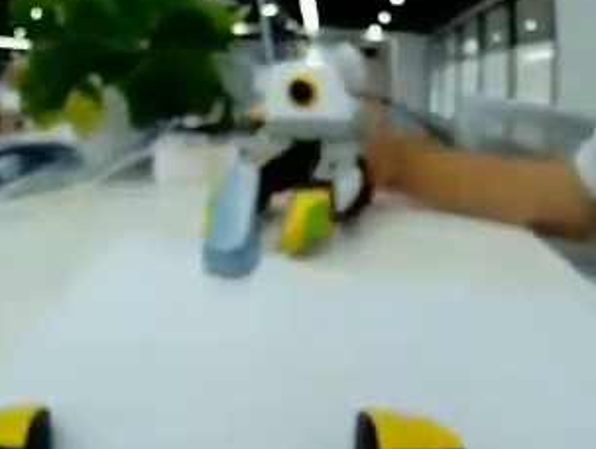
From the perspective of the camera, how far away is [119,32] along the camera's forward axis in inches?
14.39

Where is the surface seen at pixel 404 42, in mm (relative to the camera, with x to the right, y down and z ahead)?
(1774, -2819, 6078)

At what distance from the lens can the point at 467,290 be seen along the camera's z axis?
0.234 meters

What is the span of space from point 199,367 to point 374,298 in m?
0.105

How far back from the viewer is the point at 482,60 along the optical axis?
4895 mm

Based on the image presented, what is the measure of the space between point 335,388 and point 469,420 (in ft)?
0.167

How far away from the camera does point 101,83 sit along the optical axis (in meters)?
0.423

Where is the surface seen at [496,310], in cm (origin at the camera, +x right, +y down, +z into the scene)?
(11.1, 4.6, 21.1)

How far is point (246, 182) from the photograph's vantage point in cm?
23.7

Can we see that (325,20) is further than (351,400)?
Yes

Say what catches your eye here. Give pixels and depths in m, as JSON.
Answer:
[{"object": "green plant", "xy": [130, 48], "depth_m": 0.362}, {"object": "punch", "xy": [235, 215], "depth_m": 0.223}]

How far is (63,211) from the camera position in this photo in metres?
0.322

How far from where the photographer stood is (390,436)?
0.097 meters

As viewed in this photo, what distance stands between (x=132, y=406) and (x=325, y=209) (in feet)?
0.581

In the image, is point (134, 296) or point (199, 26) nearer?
point (134, 296)

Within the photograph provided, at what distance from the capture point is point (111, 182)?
0.446 metres

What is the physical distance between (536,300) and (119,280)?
0.243 metres

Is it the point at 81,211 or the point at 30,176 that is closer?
the point at 81,211
